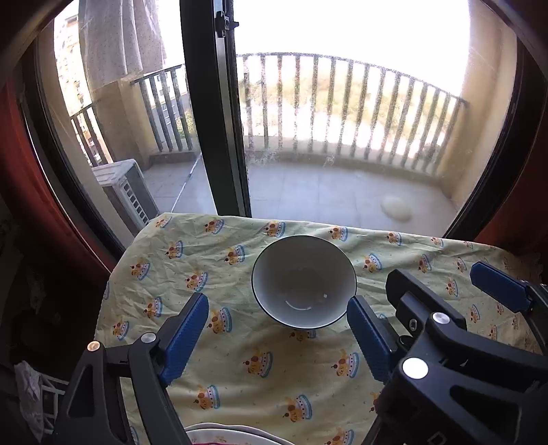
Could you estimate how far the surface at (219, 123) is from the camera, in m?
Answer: The surface at (219, 123) sits about 0.379 meters away.
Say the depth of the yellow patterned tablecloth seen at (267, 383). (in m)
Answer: The camera is 0.224 meters from the yellow patterned tablecloth seen at (267, 383).
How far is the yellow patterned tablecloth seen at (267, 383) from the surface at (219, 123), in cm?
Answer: About 46.6 centimeters, straight-line.
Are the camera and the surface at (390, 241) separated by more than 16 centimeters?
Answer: Yes.
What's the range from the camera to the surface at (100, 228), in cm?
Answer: I'd say 83.2 centimeters.
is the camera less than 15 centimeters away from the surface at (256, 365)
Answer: No.
